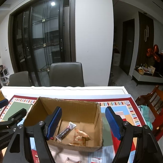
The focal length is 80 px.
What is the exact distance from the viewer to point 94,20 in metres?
0.89

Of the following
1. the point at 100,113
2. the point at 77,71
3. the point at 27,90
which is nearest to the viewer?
the point at 100,113

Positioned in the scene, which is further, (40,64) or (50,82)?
(40,64)

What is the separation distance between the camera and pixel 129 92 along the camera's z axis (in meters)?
1.62

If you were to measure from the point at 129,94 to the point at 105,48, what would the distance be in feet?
2.88

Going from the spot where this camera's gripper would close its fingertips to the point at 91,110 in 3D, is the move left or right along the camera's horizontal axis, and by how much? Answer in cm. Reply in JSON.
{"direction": "right", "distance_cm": 3.3}

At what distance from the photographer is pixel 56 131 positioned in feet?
0.90

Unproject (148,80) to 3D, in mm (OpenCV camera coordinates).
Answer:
(1995, -80, 1676)

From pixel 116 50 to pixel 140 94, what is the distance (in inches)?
90.48

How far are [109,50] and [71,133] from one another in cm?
121.7

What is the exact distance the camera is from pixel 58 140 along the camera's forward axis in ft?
0.80

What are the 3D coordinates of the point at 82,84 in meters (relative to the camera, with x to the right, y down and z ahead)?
(0.007, 0.032, 0.832)

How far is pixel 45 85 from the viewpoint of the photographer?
1.70m

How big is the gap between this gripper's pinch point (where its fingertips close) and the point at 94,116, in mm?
193

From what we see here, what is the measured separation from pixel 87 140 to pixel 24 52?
188.4 centimetres

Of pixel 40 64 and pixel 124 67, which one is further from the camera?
pixel 124 67

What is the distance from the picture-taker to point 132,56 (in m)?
2.05

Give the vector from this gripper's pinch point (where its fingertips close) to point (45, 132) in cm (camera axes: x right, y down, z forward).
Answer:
(-4.3, 0.9, -6.3)

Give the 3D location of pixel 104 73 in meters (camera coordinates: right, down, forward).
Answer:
(0.413, -0.147, 1.335)

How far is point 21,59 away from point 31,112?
210.0cm

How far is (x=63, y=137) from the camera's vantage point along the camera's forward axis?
0.834ft

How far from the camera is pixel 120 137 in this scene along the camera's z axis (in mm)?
57

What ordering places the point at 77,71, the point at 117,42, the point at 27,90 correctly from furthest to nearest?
1. the point at 117,42
2. the point at 77,71
3. the point at 27,90

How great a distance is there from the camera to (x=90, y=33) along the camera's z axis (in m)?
1.01

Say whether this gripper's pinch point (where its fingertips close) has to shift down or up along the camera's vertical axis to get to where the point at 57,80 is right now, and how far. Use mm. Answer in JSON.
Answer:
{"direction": "up", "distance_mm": 57}

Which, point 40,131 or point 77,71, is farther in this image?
point 77,71

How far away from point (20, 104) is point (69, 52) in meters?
1.10
